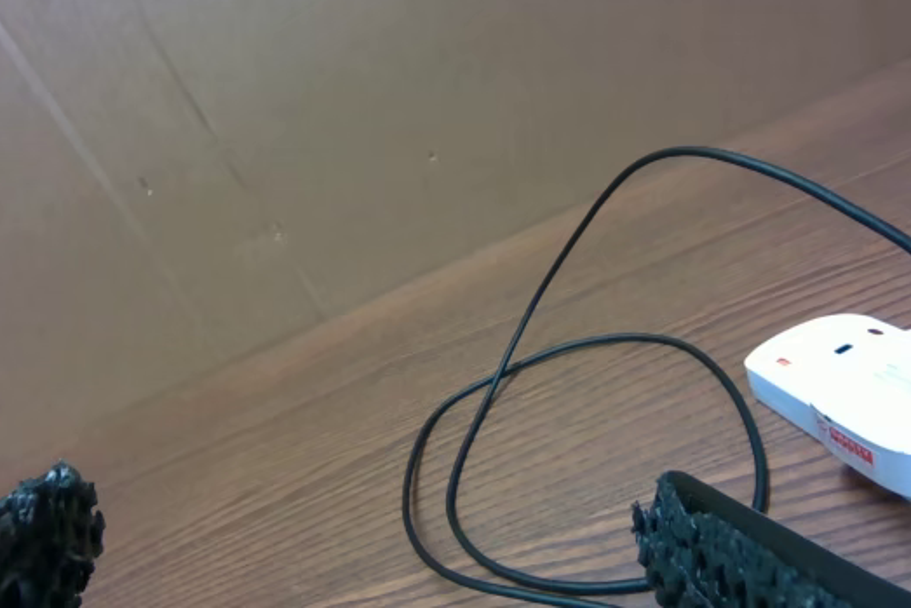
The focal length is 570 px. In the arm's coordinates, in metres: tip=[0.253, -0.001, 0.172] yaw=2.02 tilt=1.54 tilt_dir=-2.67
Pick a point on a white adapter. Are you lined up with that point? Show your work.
White adapter: at (831, 391)
Spot straight below the gripper: below the picture
Gap right in the picture ≈ 0.140 m
Gap up in the picture ≈ 0.129 m
Picture right, in the arm's axes = (cos(yaw), sin(yaw)) = (cos(2.02), sin(2.02)) = (-0.434, 0.901)
Picture up, in the arm's axes = (-sin(yaw), cos(yaw)) = (-0.901, -0.434)
Move = gap right × picture right + gap up × picture up = 0.140 × (-0.434, 0.901) + 0.129 × (-0.901, -0.434) = (-0.177, 0.070) m
New position = tip + move = (0.253, -0.001) + (-0.177, 0.070) = (0.076, 0.069) m
Distance to move = √((-0.177)² + 0.070²) = 0.190 m
Lined up (within 0.02 m)? 0.190 ≥ 0.02, so no
